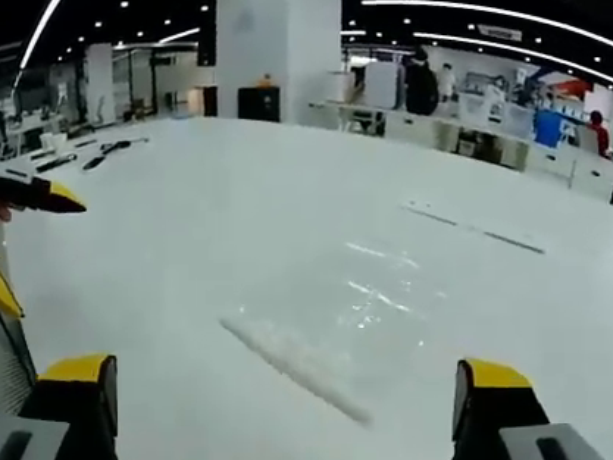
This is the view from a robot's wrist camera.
Seen from the camera, pixel (58, 299) lies at a depth of 277 mm.
Of pixel (418, 77) and pixel (306, 268), the one nearer the lens is pixel (306, 268).
Measured in 3D, the distance from pixel (44, 207) to pixel (103, 203) is 317 mm.
